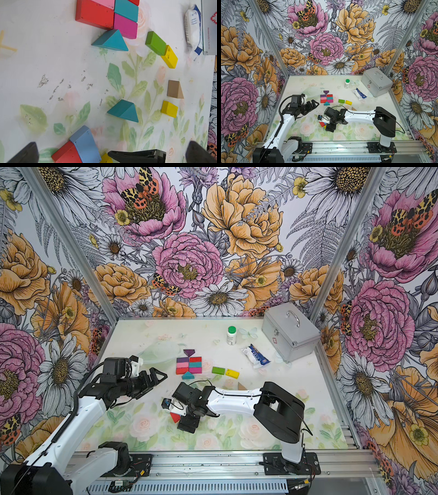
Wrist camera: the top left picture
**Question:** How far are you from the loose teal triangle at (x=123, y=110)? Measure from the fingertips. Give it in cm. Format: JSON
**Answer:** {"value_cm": 16.6}

